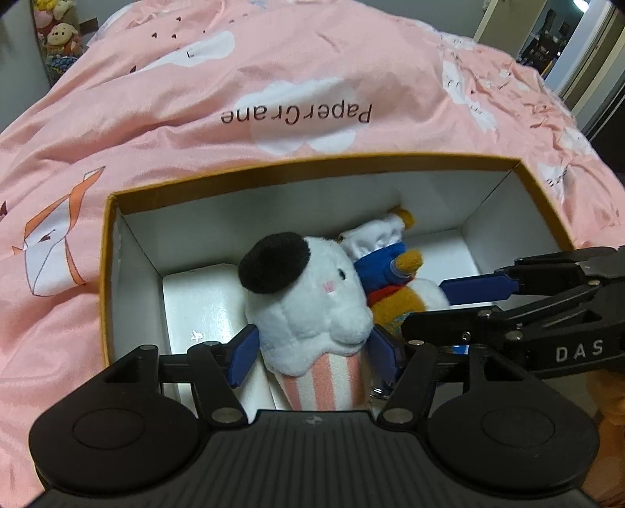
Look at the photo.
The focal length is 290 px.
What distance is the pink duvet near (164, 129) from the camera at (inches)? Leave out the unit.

9.8

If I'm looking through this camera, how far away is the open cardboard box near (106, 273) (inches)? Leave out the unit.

4.0

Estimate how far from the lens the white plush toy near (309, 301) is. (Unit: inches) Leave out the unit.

5.2

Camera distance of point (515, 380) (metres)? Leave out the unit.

0.065

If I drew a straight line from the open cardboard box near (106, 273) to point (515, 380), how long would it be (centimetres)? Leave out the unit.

15.6

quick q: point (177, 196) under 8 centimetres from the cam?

Nope

